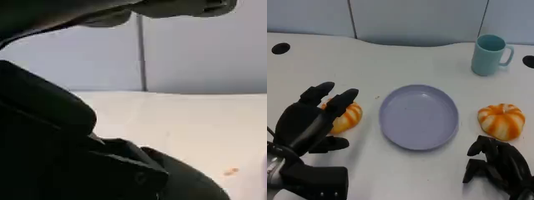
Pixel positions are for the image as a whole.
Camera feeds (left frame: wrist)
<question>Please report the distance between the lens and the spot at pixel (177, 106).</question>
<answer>460 mm</answer>
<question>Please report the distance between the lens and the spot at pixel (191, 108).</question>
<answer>449 mm</answer>
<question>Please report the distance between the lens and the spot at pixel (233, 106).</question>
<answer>441 mm</answer>
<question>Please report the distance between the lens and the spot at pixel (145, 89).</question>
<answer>531 mm</answer>
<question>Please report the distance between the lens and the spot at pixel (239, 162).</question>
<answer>326 mm</answer>
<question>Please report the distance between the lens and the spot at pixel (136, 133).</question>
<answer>401 mm</answer>
